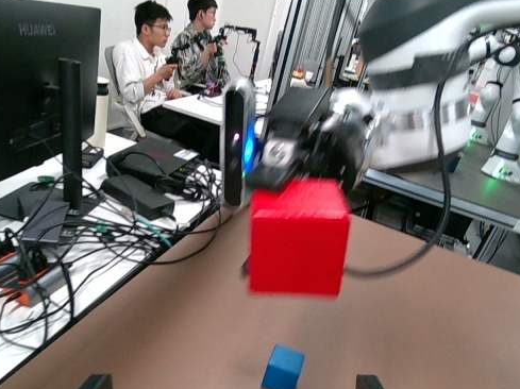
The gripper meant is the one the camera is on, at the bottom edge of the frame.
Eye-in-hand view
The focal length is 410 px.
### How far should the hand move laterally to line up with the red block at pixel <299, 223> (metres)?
0.035 m to the right

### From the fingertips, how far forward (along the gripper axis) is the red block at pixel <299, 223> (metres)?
0.110 m

